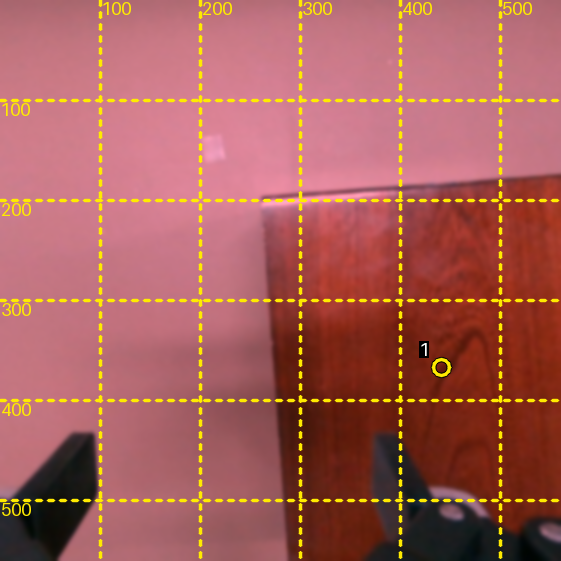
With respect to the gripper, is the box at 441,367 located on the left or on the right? Right.
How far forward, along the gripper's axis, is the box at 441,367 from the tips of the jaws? 0.198 m.
